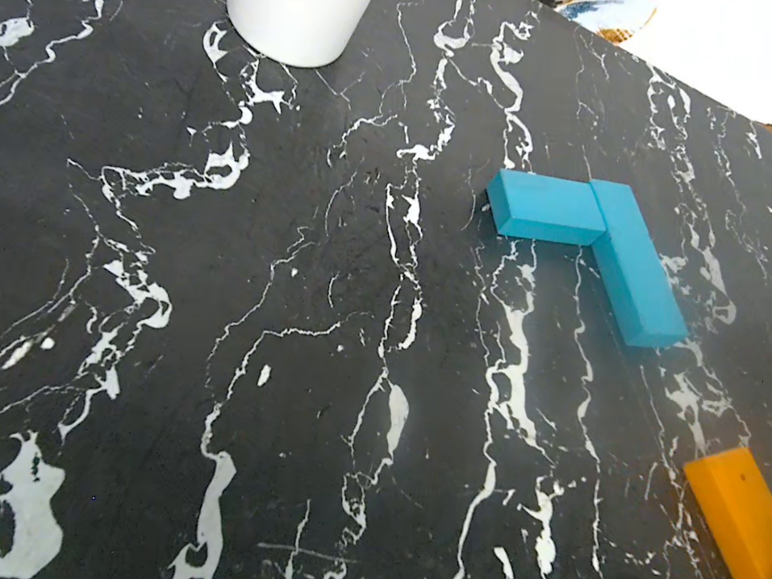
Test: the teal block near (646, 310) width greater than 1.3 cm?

Yes

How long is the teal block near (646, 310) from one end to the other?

Approx. 9.0 cm

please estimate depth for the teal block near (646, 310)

Approx. 26.4 cm

